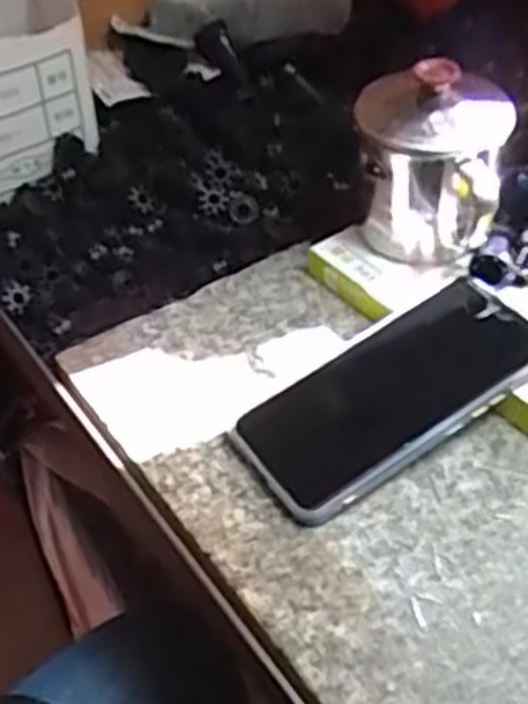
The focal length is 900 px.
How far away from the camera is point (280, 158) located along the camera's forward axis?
0.612m

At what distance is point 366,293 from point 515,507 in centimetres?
15.8

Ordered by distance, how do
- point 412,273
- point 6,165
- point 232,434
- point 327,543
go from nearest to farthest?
1. point 327,543
2. point 232,434
3. point 412,273
4. point 6,165

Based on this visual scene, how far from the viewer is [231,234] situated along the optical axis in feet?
1.951

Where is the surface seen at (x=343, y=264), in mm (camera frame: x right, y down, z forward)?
(48, -52, 543)

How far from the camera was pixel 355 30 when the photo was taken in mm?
693

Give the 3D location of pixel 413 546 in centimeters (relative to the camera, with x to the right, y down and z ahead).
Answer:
(6.9, 9.0, 41.2)

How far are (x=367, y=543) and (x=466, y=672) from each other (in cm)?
7.3

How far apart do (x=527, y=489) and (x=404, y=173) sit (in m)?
0.183

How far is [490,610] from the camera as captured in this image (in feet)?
1.266

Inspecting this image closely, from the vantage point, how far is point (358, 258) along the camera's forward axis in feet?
1.772

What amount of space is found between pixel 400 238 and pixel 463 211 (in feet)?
0.128

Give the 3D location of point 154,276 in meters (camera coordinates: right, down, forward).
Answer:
(-0.070, -0.048, 0.581)

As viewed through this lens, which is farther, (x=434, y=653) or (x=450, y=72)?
(x=450, y=72)

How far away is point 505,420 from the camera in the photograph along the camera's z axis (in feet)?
1.514

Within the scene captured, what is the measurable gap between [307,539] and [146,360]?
0.505 ft

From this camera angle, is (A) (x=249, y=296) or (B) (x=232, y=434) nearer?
(B) (x=232, y=434)

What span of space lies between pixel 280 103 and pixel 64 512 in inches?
19.43

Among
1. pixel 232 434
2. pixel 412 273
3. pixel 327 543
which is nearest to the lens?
pixel 327 543

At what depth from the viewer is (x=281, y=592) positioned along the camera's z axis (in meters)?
0.398

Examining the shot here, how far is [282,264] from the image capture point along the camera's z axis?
1.883ft

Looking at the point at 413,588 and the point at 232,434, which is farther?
the point at 232,434

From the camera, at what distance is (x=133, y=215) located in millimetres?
601
